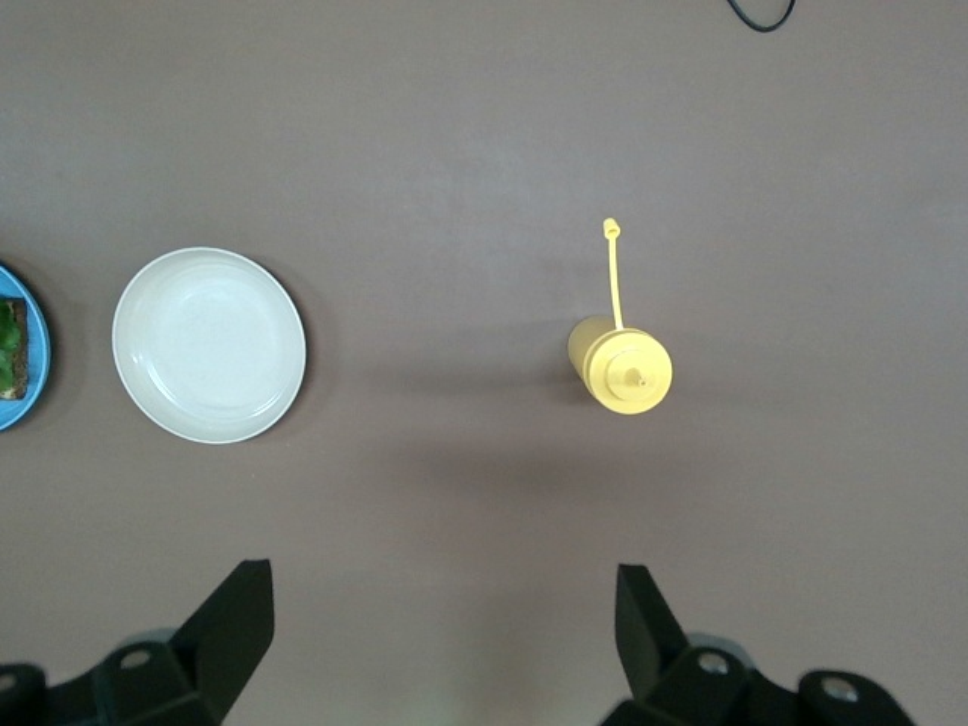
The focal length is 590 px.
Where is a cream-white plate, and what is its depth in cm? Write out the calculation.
Position in the image: (206, 339)
Edge pixels: (208, 248), (208, 442)
Span in the image = 442 - 248 = 194 px
Real span ~ 19.7 cm
Depth = focal length * real span / span in the image = 590 * 19.7 / 194 = 59.9 cm
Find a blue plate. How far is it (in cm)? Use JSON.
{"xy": [11, 288], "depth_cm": 59.1}
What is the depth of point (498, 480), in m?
0.617
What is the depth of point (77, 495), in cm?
63.9
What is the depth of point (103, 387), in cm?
61.9
